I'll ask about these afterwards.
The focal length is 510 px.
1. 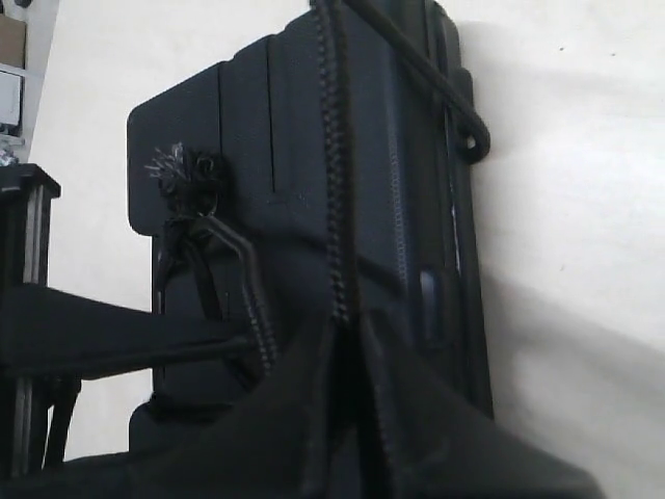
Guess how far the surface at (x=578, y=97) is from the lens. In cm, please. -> Relative to the camera, the surface at (x=578, y=97) sits at a depth of 20.9 cm.
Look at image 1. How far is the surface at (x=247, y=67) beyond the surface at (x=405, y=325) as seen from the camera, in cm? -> From the viewpoint, the surface at (x=247, y=67) is farther than the surface at (x=405, y=325) by approximately 5.9 cm.
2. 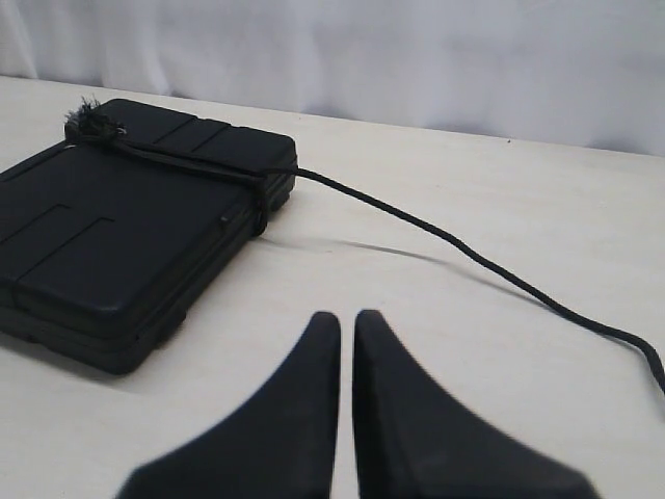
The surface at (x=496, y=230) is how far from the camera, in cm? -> The range from the camera to the surface at (x=496, y=230) is 50.6 cm.
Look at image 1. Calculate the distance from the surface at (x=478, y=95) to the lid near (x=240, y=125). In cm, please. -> Measured point to point, the surface at (x=478, y=95) and the lid near (x=240, y=125) are 11.1 cm apart.
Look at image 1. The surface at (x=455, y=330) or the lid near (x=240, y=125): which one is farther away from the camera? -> Of the surface at (x=455, y=330) and the lid near (x=240, y=125), the one farther from the camera is the lid near (x=240, y=125).
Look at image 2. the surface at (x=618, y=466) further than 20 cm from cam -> yes
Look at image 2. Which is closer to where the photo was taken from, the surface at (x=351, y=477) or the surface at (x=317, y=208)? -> Of the surface at (x=351, y=477) and the surface at (x=317, y=208), nearest the camera position is the surface at (x=351, y=477).
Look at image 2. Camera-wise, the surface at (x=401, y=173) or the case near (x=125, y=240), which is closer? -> In the comparison between the surface at (x=401, y=173) and the case near (x=125, y=240), the closer to the camera is the case near (x=125, y=240).
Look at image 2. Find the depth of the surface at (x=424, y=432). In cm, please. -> The surface at (x=424, y=432) is at a depth of 6.7 cm.
